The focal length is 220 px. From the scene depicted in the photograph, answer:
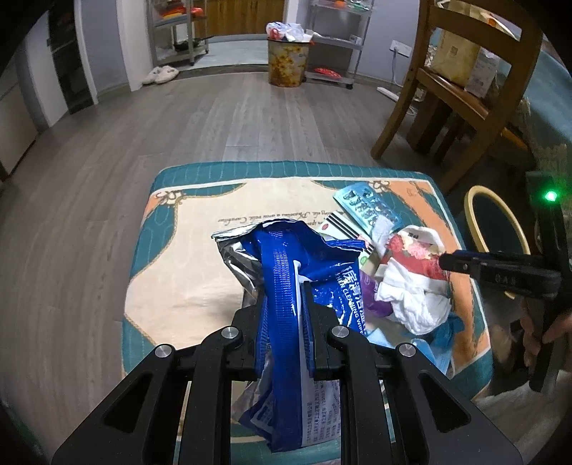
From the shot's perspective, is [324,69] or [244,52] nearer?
[324,69]

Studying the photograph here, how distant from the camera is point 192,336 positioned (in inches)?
7.80

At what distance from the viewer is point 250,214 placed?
0.284 m

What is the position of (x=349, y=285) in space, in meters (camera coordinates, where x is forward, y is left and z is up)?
(0.127, -0.038, -0.030)

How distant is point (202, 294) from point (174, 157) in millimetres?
631

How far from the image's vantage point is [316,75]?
1.079m

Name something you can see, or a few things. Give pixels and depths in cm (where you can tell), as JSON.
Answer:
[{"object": "green lamp", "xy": [551, 196]}, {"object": "crinkly blue foil wet-wipe pouch", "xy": [304, 271], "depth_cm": 12.0}]

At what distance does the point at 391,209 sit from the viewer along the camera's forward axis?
306mm

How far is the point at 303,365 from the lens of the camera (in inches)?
3.78

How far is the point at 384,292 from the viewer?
0.199 meters

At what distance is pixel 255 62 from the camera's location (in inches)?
52.37

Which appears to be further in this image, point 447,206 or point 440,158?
point 440,158

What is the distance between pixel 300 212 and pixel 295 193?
3.3 cm

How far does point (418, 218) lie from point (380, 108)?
1.067 meters

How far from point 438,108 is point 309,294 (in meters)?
0.965

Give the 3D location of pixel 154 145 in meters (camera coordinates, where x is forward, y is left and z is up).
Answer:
(0.700, 0.524, 0.361)

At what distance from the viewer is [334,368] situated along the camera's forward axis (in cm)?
6.4

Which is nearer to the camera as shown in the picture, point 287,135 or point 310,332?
point 310,332
